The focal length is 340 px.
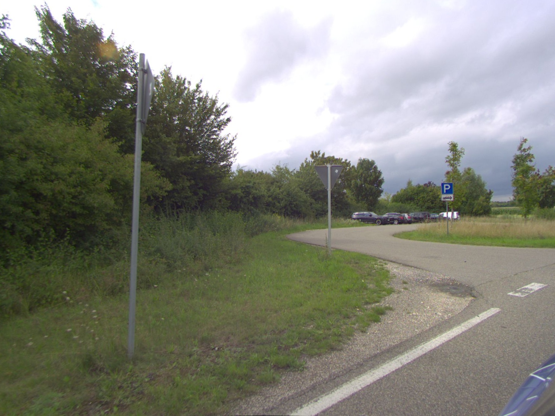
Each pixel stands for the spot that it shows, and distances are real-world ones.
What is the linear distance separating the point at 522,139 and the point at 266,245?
68.2 ft

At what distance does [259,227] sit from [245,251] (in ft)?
33.4

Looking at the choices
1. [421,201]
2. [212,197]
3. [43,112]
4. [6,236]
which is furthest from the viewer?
[421,201]

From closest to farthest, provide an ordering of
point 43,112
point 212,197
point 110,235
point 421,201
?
point 110,235
point 43,112
point 212,197
point 421,201

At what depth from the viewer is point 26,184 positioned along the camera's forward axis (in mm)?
6198

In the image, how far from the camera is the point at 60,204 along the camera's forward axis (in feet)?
23.7

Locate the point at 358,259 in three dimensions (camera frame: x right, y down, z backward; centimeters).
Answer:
(230, 140, -987)

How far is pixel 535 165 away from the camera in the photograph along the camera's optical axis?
78.7 feet

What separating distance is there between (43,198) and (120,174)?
182cm

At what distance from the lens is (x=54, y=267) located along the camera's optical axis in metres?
6.34

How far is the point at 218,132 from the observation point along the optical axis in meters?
17.6

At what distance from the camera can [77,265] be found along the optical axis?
6433 mm

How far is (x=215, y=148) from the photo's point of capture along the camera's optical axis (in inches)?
641

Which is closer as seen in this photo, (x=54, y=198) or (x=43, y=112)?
(x=54, y=198)

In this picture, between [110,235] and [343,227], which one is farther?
[343,227]

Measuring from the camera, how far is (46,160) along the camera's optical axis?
6233 mm

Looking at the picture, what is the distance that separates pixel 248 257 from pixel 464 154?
17.2 m

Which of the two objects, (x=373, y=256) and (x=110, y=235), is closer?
(x=110, y=235)

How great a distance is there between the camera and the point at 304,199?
31812mm

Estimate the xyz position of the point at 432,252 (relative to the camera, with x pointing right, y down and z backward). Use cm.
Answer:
(509, 140, -1159)

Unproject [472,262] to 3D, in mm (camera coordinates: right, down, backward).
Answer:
(5051, 1366, -9128)

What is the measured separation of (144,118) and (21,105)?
208 inches

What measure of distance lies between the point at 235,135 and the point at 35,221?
11.5 meters
